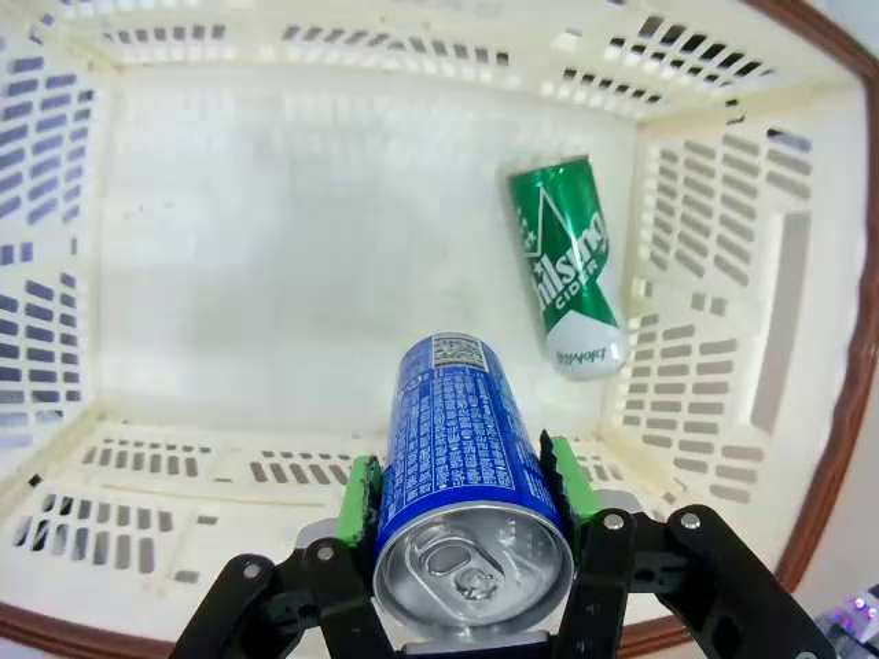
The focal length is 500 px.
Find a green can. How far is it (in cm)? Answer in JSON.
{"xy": [569, 268], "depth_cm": 27.7}
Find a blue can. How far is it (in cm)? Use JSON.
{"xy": [460, 424], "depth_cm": 14.7}
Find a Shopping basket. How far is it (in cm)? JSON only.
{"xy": [716, 345], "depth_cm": 24.3}
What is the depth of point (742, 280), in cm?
22.5
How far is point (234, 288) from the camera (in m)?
0.29
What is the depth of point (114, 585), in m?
0.14
